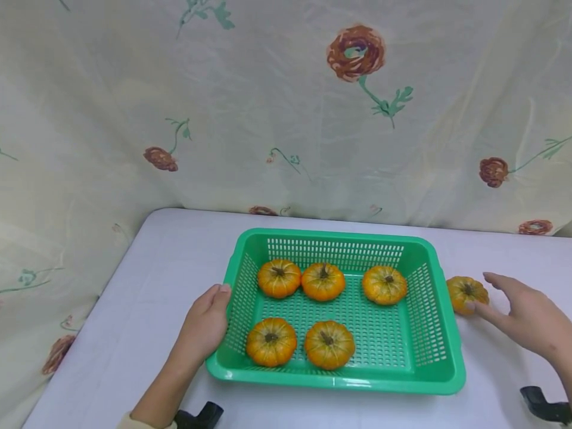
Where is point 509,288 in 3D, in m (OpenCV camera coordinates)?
(0.323, 0.120, 0.414)

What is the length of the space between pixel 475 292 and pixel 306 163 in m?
0.40

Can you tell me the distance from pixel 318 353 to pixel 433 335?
177 millimetres

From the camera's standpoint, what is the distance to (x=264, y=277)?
551 mm

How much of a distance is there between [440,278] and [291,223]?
33.5 centimetres

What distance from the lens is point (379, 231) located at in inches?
26.61

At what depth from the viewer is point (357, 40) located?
0.35m

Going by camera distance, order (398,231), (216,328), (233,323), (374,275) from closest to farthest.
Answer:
(216,328) → (233,323) → (374,275) → (398,231)

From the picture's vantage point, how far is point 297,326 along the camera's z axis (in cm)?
53.5

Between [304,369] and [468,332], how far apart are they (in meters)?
0.29

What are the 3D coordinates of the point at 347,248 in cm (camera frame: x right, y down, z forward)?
(12.6, 7.8, 61.3)

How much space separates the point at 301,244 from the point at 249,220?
16.5 centimetres

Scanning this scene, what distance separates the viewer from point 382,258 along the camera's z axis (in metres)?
0.59

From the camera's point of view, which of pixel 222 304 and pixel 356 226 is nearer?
pixel 222 304

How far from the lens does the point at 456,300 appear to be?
0.50 metres

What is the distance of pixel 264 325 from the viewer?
1.612ft

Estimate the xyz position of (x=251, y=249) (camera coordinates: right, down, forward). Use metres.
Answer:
(-0.061, 0.070, 0.546)

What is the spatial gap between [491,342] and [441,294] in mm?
150

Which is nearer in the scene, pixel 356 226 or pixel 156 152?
pixel 156 152

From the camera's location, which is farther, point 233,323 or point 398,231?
point 398,231

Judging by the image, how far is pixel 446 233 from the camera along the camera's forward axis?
65.6cm

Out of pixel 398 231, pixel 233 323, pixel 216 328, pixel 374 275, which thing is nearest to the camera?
pixel 216 328

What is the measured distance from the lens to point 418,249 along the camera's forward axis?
1.759 ft
